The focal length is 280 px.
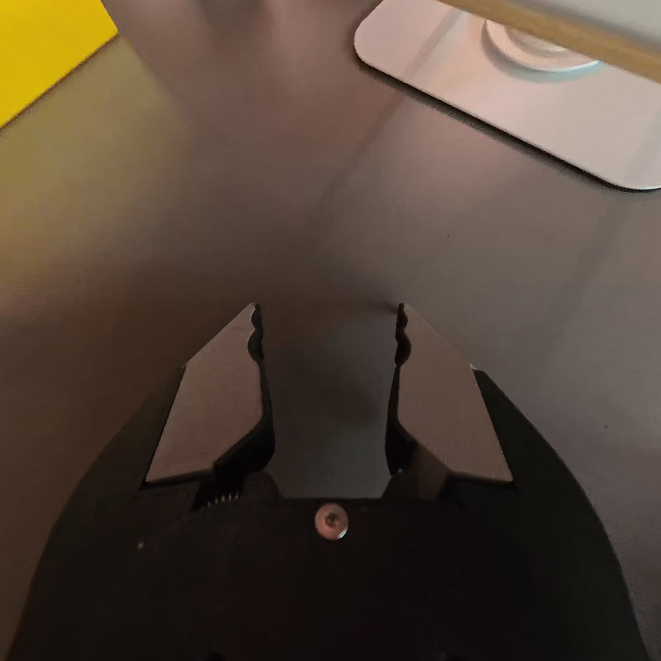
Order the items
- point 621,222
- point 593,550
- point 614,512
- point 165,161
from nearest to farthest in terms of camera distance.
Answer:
1. point 593,550
2. point 614,512
3. point 621,222
4. point 165,161

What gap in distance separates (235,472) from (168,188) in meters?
0.209

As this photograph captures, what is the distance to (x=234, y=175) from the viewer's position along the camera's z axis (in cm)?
19.2

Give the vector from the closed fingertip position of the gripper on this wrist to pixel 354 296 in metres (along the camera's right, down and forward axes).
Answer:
(0.015, -0.006, 0.008)

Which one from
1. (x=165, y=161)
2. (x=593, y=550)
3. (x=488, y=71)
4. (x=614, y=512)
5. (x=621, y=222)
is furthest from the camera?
(x=165, y=161)

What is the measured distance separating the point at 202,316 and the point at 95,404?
0.081 m

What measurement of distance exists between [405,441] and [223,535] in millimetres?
43

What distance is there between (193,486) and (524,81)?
26.8cm

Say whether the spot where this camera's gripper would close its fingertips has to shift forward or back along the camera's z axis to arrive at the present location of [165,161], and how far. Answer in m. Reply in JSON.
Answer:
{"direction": "forward", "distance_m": 0.050}

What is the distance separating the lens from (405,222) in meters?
0.167

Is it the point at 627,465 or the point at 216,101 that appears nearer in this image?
the point at 627,465

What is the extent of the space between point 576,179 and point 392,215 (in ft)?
0.345

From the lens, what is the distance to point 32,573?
147 millimetres

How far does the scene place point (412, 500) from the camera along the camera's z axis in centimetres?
5.3

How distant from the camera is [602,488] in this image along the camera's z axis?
0.124 m

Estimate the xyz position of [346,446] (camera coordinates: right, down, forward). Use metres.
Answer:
(0.008, 0.060, 0.142)

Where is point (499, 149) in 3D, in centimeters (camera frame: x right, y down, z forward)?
(10.4, -11.0, 17.0)

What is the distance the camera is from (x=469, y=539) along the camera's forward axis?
1.87 inches

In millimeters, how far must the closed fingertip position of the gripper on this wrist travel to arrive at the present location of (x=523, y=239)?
115

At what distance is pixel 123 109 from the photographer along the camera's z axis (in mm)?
221

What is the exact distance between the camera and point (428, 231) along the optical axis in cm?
16.4

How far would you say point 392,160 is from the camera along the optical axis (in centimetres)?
17.8

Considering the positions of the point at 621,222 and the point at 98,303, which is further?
the point at 98,303

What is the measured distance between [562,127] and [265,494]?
0.239 m

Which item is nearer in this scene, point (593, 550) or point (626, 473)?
point (593, 550)

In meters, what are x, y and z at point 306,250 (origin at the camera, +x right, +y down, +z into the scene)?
(-0.015, -0.049, 0.171)

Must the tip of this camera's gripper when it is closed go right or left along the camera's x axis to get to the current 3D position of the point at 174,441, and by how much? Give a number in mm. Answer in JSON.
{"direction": "left", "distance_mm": 37}
